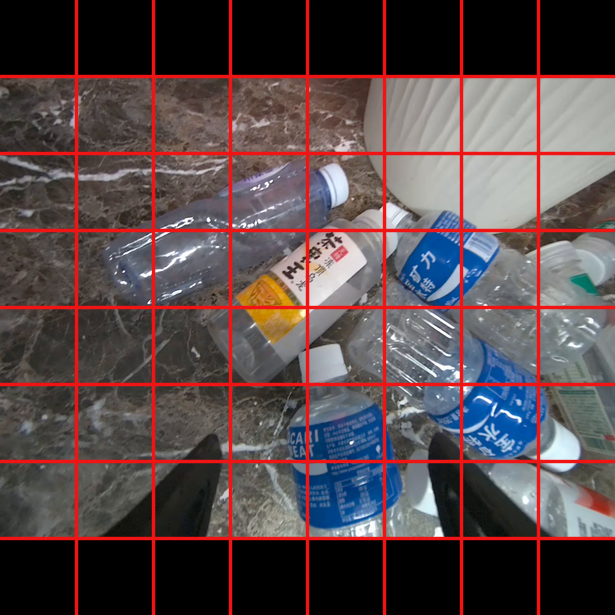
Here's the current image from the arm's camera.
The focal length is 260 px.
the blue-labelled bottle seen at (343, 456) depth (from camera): 5.4 inches
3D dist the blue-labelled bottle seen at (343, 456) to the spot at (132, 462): 5.9 inches
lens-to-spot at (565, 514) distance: 5.4 inches
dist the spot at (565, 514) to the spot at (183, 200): 13.4 inches
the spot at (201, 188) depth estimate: 9.7 inches
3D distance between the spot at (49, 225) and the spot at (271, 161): 7.8 inches
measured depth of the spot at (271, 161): 10.2 inches
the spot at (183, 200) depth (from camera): 9.5 inches
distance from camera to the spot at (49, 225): 9.0 inches
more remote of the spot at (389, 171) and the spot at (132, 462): the spot at (389, 171)
